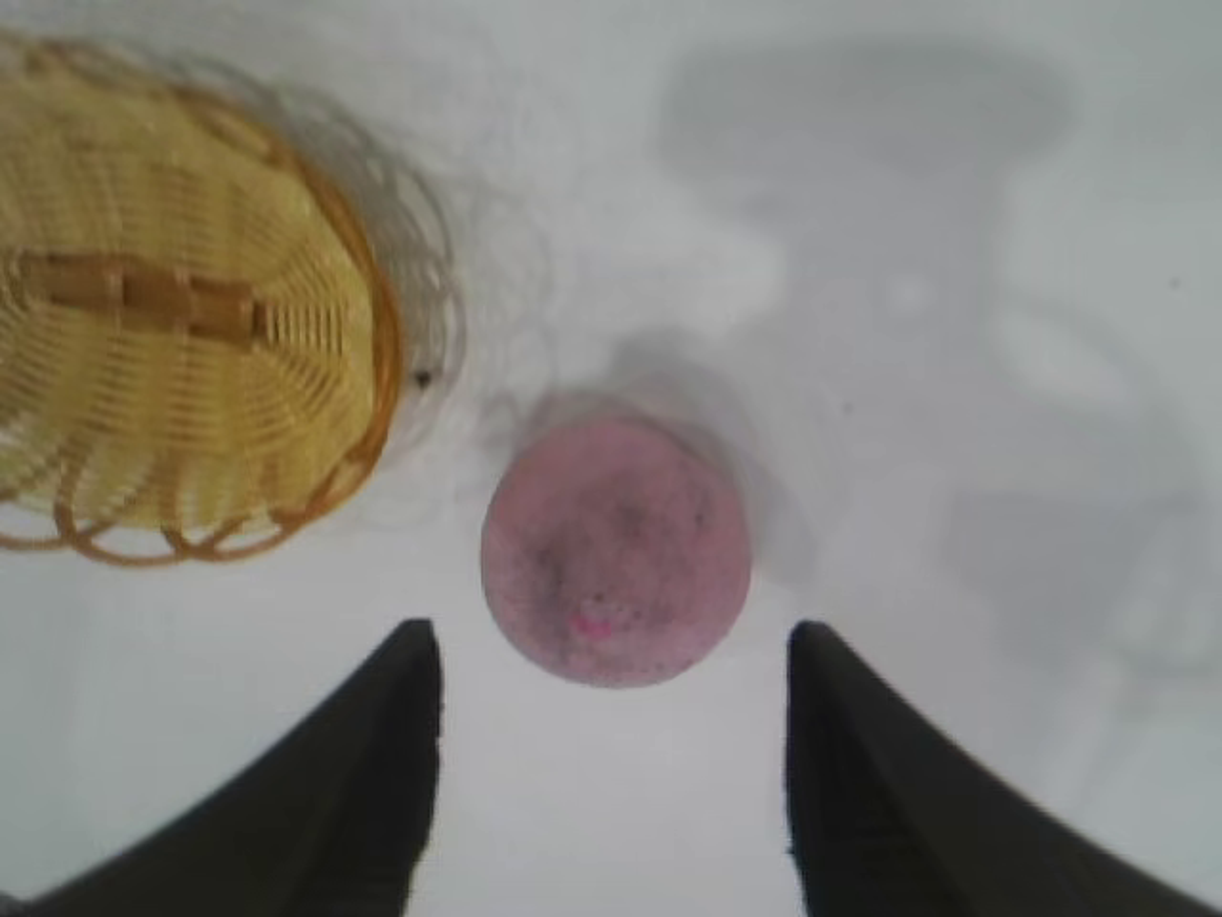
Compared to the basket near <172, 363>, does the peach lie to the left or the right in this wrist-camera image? right
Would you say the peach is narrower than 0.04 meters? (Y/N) N
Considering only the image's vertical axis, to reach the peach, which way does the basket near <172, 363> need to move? down
